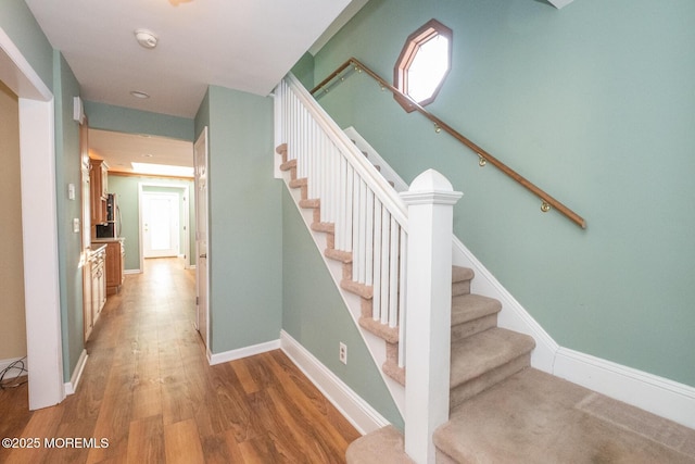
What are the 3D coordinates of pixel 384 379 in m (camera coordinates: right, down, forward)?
(0.20, 0.79, 1.58)

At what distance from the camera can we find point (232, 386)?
2252 millimetres

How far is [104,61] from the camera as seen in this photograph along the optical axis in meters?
2.13

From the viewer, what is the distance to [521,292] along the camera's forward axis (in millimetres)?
1896

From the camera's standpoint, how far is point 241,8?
5.33 feet

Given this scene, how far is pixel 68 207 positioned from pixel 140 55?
119 cm

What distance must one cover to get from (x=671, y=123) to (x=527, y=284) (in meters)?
1.03

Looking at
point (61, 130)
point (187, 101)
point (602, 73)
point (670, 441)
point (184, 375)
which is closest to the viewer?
point (670, 441)

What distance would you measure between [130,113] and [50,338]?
2.23m

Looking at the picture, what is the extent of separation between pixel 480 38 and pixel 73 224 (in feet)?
10.8

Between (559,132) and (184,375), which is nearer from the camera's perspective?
(559,132)

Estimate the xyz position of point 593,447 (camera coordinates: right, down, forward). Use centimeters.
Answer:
(99, 86, 119)

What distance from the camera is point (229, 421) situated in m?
1.86

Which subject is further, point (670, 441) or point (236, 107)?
point (236, 107)

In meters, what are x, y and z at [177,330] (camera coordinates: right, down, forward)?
(-1.92, 1.12, 3.35)

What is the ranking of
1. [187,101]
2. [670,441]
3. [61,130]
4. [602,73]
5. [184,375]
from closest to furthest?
[670,441], [602,73], [61,130], [184,375], [187,101]

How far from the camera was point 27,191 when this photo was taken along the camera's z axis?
1.85 meters

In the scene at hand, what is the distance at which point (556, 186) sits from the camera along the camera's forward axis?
174 cm

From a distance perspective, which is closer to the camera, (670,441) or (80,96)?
(670,441)

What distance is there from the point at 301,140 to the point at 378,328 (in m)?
1.65

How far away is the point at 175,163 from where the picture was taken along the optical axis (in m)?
6.19

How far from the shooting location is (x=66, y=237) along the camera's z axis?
206cm

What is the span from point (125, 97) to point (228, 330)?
7.76 ft
